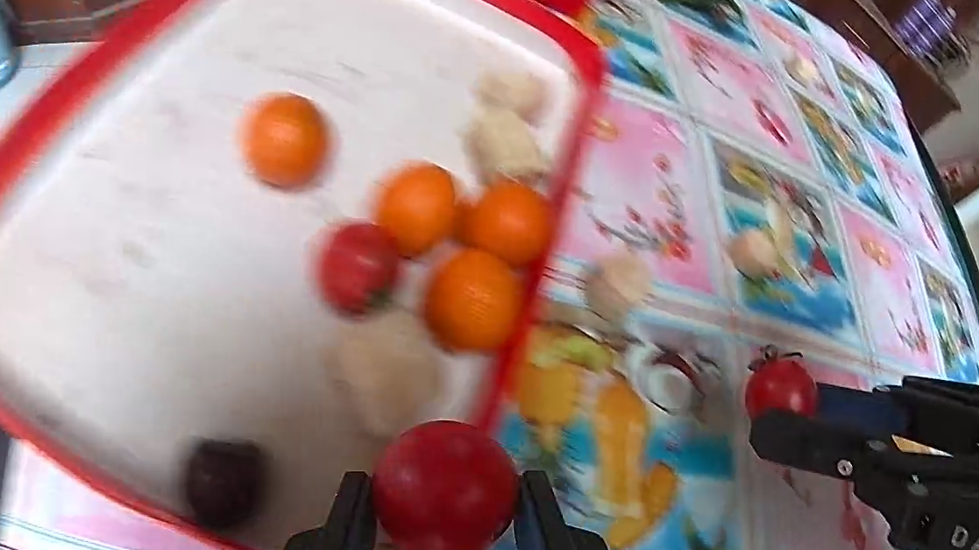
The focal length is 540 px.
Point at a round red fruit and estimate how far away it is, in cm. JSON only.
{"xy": [444, 504], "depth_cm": 10.6}
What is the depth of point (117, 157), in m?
0.18
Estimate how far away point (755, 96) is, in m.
0.36
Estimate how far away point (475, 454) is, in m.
0.11
